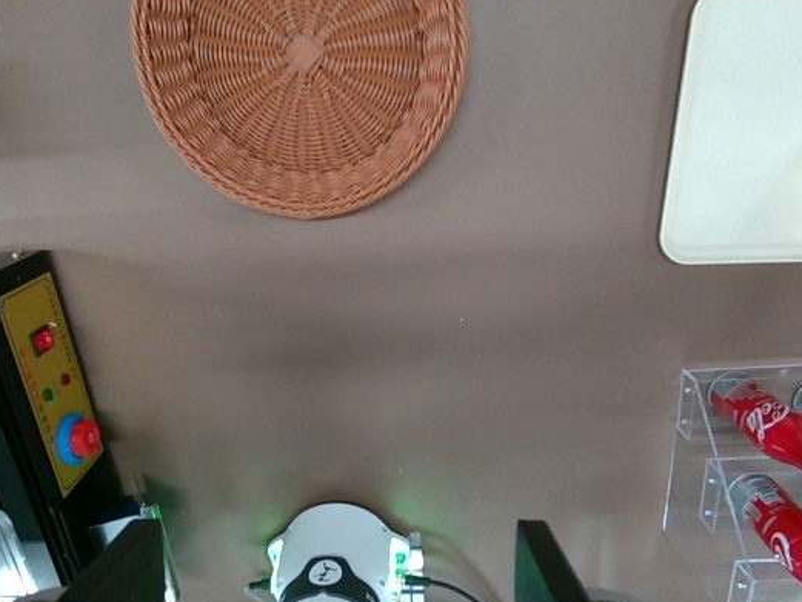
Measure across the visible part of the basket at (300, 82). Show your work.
Real span ≈ 28.5 cm
Edge pixels: (143, 89), (461, 89)
Span in the image = 461 − 143 = 318 px
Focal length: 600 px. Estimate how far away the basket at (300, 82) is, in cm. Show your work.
Depth = focal length × real span ÷ span in the image = 600 × 28.5 ÷ 318 = 53.8 cm
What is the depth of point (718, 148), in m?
0.589
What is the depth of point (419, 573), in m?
0.804
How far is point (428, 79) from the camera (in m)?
0.551
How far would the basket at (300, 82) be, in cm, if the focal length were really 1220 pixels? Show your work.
Depth = focal length × real span ÷ span in the image = 1220 × 28.5 ÷ 318 = 109.3 cm
